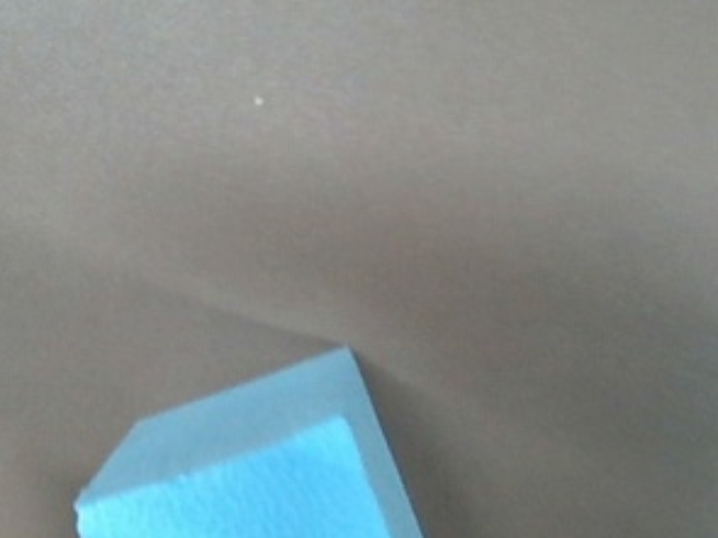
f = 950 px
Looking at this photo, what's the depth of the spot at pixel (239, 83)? Close to 231mm.
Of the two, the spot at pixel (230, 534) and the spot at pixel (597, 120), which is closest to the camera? The spot at pixel (230, 534) is the nearer one.
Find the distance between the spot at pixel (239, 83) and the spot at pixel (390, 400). Best guess: 88mm.
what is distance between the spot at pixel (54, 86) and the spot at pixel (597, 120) Straight line: 133mm.
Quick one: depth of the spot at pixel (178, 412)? About 235mm.
